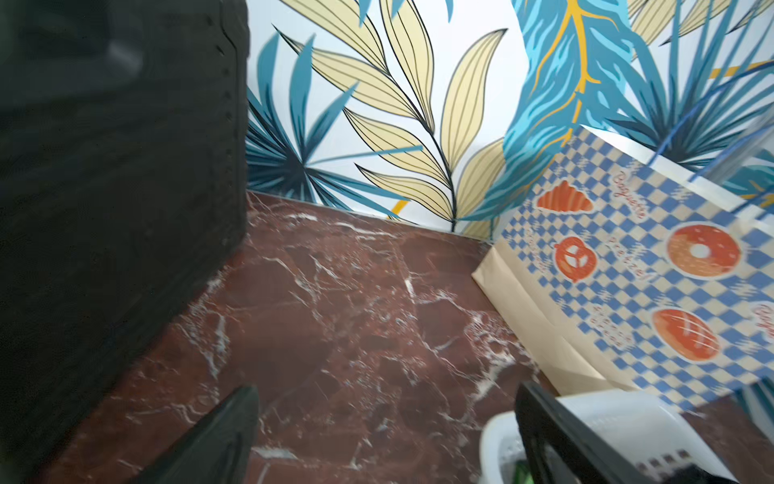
**Question:** Which half of a non-mirrored copy of this photo contains the part of the black case @ (125, 118), left or right?
**Answer:** left

**Question:** If someone blew on the black case @ (125, 118) from the side facing the middle of the photo, which way would it drift in the image, left or right?
**Answer:** left

**Question:** Assuming grippers parked at each side edge of the image and the closer one picks things up, will the left gripper pick up the white perforated basket @ (646, 430)?
**Answer:** no

